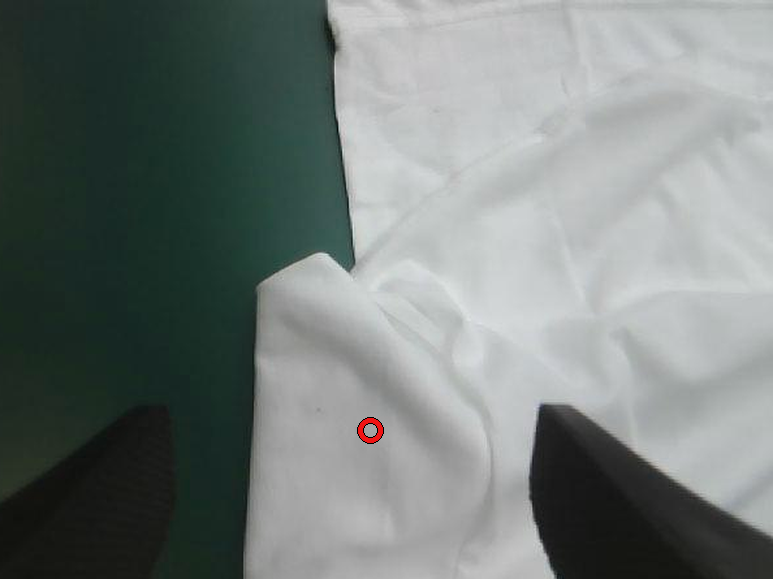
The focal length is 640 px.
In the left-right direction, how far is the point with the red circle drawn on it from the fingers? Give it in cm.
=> right: 0.8cm
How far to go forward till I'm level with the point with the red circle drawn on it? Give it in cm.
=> 14.2cm
